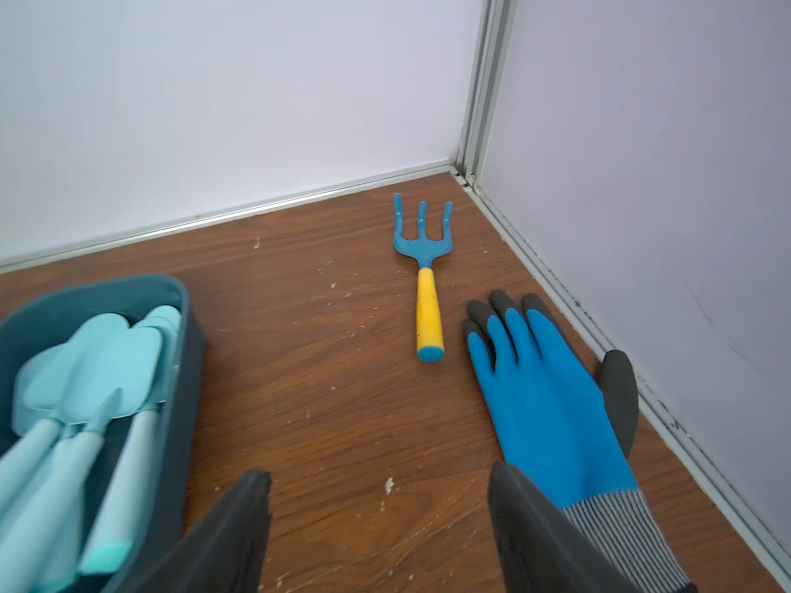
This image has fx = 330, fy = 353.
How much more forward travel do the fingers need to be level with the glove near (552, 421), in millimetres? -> 144 mm
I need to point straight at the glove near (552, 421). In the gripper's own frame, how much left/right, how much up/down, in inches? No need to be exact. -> 6 in to the right and 5 in down
